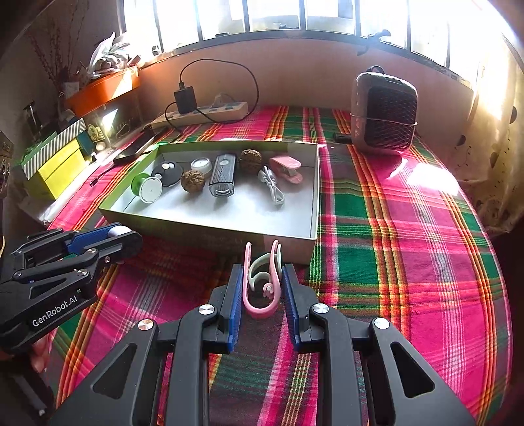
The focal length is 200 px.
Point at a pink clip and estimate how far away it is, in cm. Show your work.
Position in the image: (284, 166)
Endpoints: (269, 159), (301, 175)
Apparent span = √((301 − 269)² + (175 − 159)²) = 36 px
Physical span ≈ 4.3 cm
Distance = focal length × physical span ÷ apparent span = 200 × 4.3 ÷ 36 = 23.9 cm
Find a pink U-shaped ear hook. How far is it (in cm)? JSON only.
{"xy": [257, 312], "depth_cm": 10.3}
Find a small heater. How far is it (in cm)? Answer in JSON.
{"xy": [383, 101], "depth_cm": 21.1}
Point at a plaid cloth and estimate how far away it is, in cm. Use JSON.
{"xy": [404, 250], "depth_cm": 15.8}
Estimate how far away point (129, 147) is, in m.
0.36
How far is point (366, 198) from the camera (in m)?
0.21
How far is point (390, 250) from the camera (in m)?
0.16
